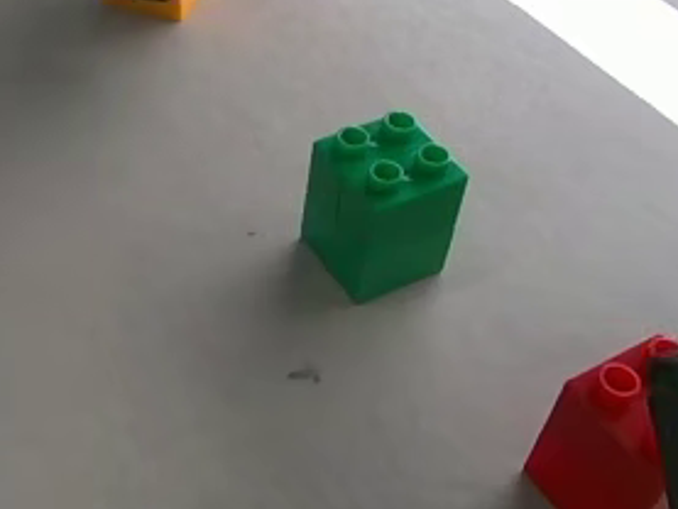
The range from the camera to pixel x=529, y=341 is 10.5 in.
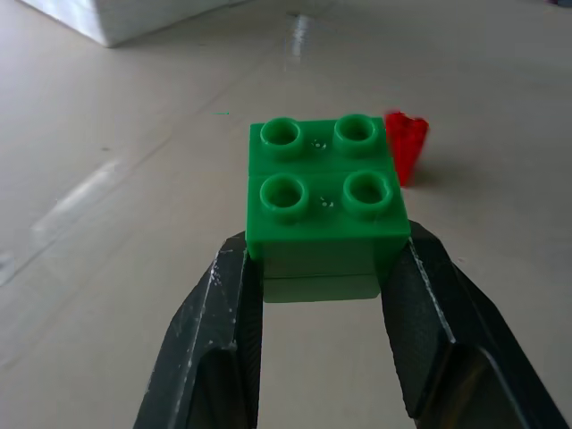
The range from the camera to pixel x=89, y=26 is 13.2 in.
